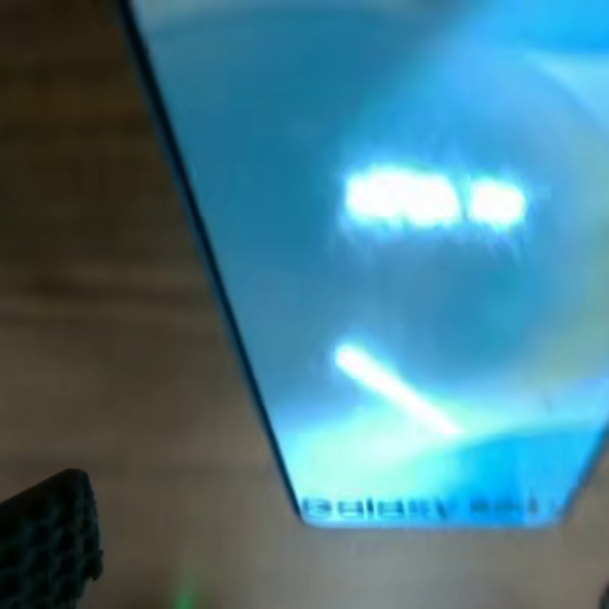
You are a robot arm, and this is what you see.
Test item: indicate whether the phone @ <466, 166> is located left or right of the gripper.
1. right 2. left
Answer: 1. right
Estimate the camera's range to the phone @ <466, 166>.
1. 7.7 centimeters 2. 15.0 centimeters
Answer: 1. 7.7 centimeters
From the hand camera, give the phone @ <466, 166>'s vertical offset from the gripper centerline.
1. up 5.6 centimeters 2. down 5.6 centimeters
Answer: 1. up 5.6 centimeters
